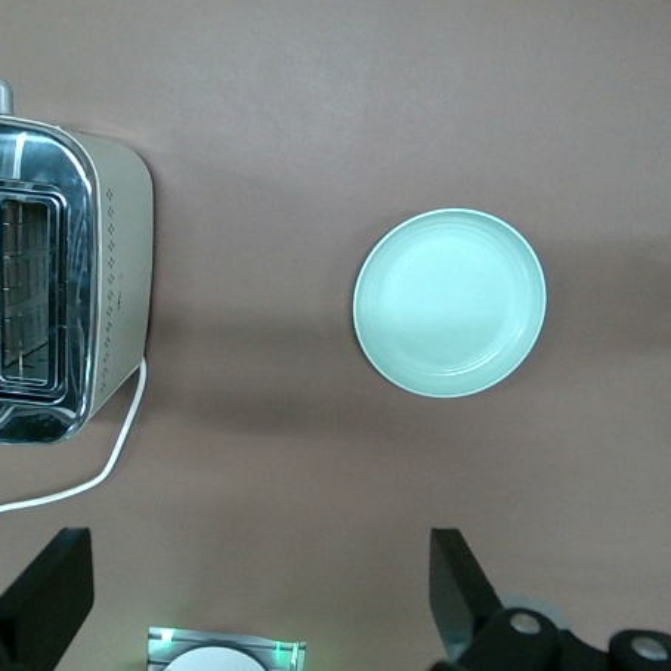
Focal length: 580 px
Operator: Which side of the frame should the arm head for if it wants to avoid the silver toaster: left or right?
A) right
B) left
Robot: A
Operator: Splitting the image down the middle and listing items per half, on which half's list, right or left, does the silver toaster appear?
A) left
B) right
Robot: A
